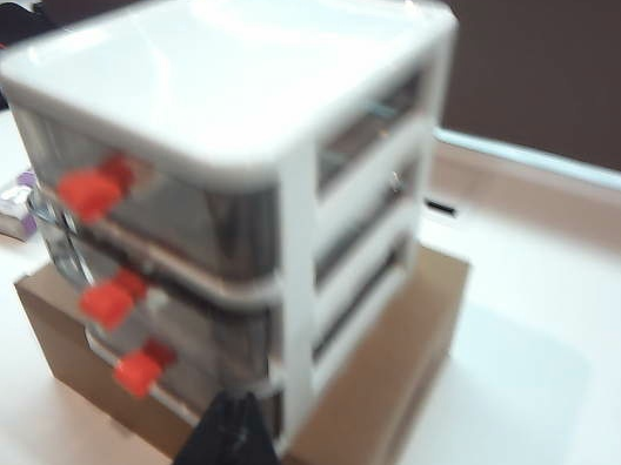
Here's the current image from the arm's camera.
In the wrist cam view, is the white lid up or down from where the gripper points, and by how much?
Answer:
1.8 centimetres up
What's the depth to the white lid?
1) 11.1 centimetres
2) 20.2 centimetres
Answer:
2) 20.2 centimetres
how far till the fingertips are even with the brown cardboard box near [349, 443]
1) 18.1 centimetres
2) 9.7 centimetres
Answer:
2) 9.7 centimetres
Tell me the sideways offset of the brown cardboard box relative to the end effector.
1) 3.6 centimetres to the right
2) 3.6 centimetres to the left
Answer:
1) 3.6 centimetres to the right
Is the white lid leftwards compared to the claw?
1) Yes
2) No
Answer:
1) Yes
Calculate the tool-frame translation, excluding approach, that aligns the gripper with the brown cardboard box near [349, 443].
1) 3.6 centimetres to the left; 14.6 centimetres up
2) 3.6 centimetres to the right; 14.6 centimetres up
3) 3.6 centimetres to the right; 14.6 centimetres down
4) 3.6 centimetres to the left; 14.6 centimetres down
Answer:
3) 3.6 centimetres to the right; 14.6 centimetres down
